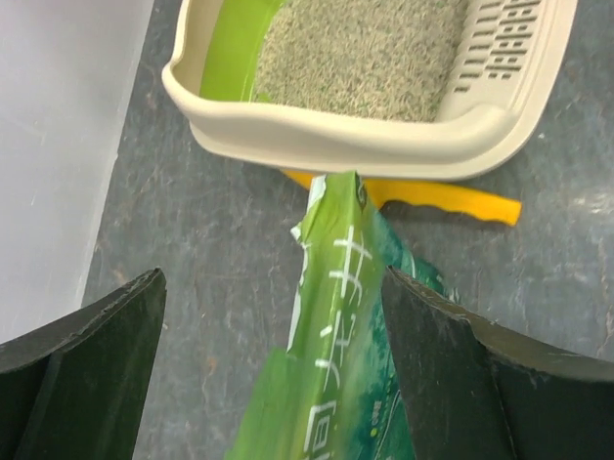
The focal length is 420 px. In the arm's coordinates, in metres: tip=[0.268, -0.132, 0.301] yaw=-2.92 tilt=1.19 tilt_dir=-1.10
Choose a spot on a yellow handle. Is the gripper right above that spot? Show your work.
Yellow handle: pixel (454, 198)
Going straight down, the gripper lands at: (441, 309)
Offset right in the picture ≈ 0.025 m
Offset up in the picture ≈ 0.095 m
Picture right, in the arm's axes = (cos(yaw), sin(yaw)) = (cos(-2.92), sin(-2.92)) = (-0.976, -0.220)
Picture up, in the arm's axes = (-sin(yaw), cos(yaw)) = (0.220, -0.976)
Move = offset right × picture right + offset up × picture up = 0.025 × (-0.976, -0.220) + 0.095 × (0.220, -0.976) = (-0.003, -0.098) m
Goal = tip + move = (0.268, -0.132) + (-0.003, -0.098) = (0.265, -0.230) m
Distance to move = √((-0.003)² + (-0.098)²) = 0.098 m
Lined up (within 0.02 m)? 0.098 ≥ 0.02, so no
